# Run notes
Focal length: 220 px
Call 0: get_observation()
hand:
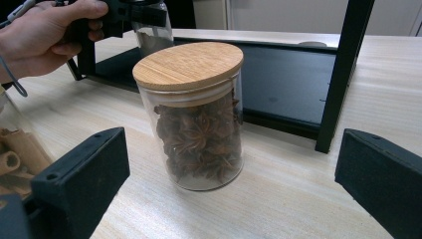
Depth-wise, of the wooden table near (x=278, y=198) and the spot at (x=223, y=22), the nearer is the wooden table near (x=278, y=198).
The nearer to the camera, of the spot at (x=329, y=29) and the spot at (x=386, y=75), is the spot at (x=386, y=75).
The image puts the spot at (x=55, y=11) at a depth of 0.263 metres.
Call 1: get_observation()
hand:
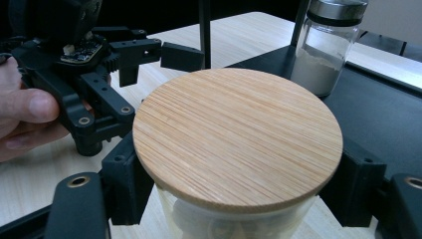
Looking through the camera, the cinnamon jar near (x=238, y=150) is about 0.058 metres away.
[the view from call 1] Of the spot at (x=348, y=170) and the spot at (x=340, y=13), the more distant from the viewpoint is the spot at (x=340, y=13).
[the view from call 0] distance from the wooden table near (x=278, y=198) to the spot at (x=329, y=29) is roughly 1.642 metres
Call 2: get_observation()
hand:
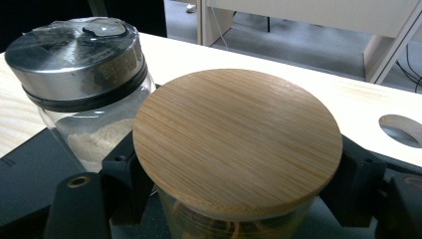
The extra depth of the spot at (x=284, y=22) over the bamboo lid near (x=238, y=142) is 2.145 metres.
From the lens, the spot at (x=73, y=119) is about 0.093 metres away.
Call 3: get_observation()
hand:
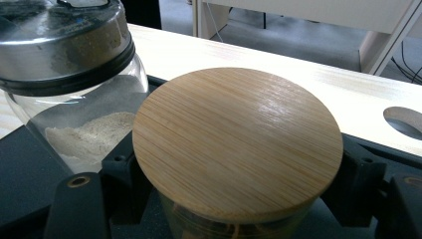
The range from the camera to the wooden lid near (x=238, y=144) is 0.059 metres.
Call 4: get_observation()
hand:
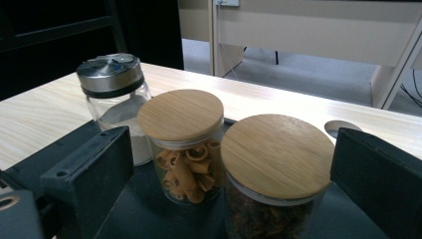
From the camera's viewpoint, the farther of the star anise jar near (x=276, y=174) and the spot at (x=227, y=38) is the spot at (x=227, y=38).
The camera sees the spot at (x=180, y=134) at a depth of 0.146 metres.
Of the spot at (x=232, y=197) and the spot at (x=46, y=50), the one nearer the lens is the spot at (x=232, y=197).
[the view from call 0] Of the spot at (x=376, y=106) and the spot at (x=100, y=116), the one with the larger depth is the spot at (x=100, y=116).
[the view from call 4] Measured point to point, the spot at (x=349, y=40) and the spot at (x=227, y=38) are 0.814 metres apart.
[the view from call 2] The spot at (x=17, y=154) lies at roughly 0.183 metres from the camera.
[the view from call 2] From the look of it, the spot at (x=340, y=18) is 1.237 metres from the camera.
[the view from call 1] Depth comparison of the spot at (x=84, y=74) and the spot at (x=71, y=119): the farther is the spot at (x=84, y=74).
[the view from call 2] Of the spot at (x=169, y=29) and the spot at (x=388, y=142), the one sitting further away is the spot at (x=169, y=29).
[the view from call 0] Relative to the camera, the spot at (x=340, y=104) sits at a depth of 0.147 metres.
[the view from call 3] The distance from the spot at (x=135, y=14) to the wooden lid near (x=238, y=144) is 1.403 metres.
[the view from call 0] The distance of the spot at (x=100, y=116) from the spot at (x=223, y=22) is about 1.705 metres.
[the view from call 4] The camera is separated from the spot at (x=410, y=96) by 1.565 metres.
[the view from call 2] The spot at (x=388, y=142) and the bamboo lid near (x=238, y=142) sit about 0.240 metres from each other.
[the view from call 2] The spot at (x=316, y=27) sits 2.127 metres from the camera.
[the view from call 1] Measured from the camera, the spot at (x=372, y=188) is 0.068 metres away.
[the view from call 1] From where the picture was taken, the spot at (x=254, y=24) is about 0.521 metres away.
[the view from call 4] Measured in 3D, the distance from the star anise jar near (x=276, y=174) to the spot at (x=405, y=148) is 0.258 metres.
